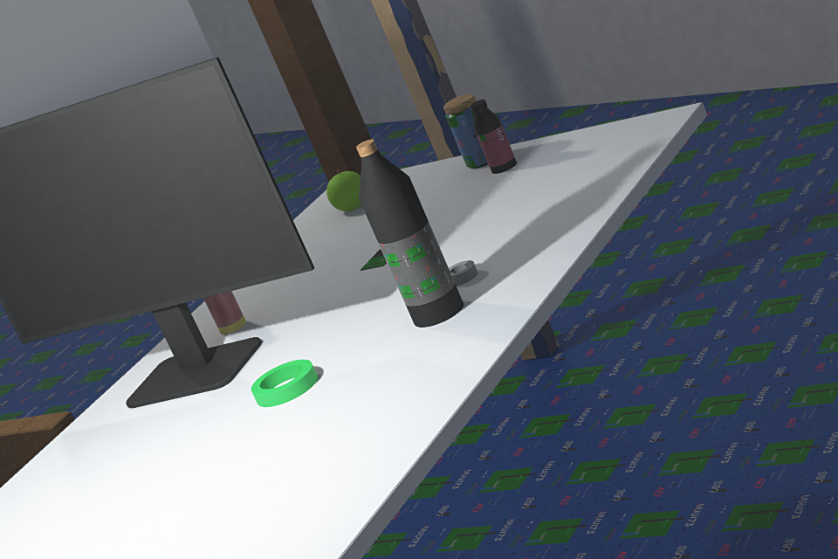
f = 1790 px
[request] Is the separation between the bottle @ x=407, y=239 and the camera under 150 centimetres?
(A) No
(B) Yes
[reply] (A)
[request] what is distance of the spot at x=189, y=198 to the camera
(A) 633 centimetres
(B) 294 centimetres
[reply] (B)
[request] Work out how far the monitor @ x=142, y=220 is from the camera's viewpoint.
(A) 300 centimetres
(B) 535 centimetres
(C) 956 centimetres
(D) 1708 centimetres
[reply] (A)
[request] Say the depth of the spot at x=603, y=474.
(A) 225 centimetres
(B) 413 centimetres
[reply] (B)
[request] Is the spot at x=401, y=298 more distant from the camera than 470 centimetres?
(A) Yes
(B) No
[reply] (B)
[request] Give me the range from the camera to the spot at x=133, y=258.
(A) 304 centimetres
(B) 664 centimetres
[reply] (A)
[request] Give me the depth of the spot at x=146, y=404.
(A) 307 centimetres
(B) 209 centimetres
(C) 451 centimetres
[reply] (A)
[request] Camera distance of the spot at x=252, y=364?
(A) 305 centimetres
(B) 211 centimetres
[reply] (A)
